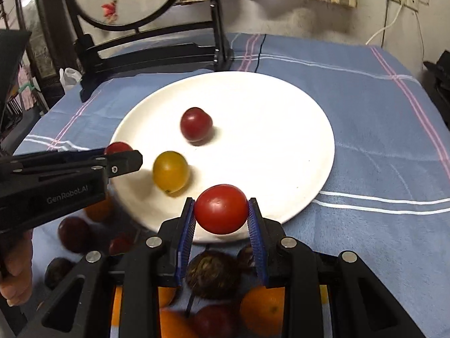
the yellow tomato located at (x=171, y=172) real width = 3.5 centimeters.
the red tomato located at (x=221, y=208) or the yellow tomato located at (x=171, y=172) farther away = The yellow tomato.
